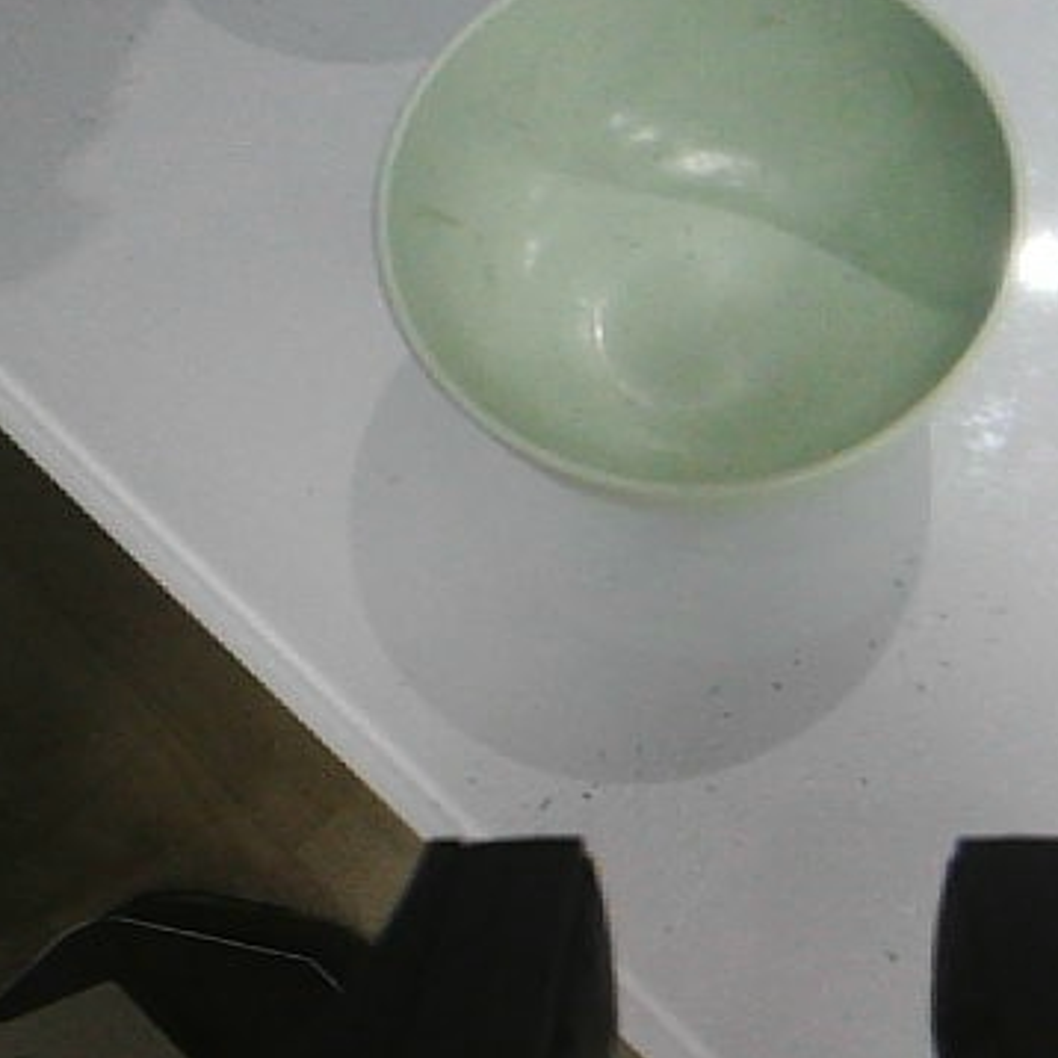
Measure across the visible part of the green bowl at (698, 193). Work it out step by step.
Physical size: about 12.8 cm
Opposite edges: (379, 217), (1015, 217)
Size in pixels = 1015 - 379 = 636 px
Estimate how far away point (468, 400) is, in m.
0.28
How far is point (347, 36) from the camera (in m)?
0.39
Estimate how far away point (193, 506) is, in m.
0.34
